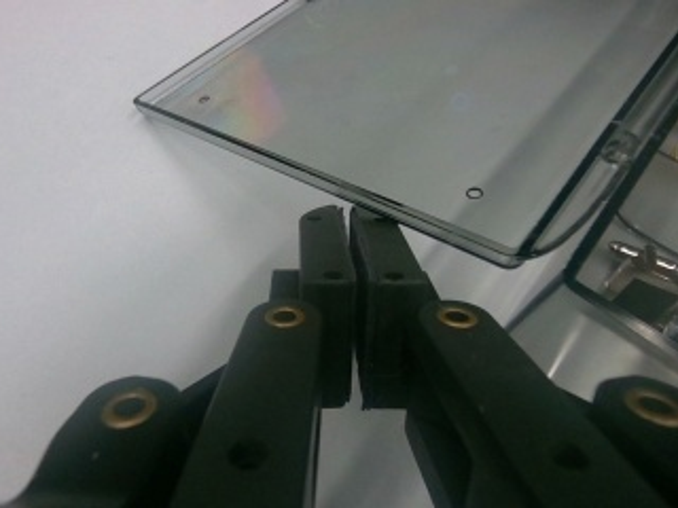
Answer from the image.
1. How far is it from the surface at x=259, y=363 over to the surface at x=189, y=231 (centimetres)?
Around 7.2 centimetres, point to point.
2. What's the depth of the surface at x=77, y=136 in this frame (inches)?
Roughly 5.5 inches.
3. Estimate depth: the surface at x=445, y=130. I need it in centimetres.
Maybe 14.8 centimetres.
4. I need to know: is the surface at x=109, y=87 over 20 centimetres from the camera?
no
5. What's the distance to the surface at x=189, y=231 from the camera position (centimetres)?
Its depth is about 12.5 centimetres.
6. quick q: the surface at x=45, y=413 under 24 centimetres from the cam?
yes
